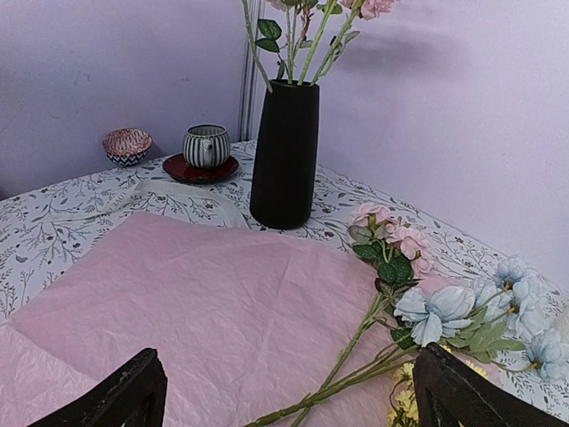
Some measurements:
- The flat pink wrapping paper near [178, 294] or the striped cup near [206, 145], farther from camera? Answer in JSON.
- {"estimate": "striped cup"}
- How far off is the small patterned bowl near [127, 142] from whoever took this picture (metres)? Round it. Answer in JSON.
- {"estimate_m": 0.61}
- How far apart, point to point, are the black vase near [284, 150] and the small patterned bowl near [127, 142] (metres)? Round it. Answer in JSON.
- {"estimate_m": 0.43}
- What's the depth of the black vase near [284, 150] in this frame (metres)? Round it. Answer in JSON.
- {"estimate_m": 0.40}
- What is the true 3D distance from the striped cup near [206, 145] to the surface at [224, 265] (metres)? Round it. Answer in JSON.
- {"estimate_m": 0.27}
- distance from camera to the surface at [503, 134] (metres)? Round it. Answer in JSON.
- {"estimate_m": 0.42}
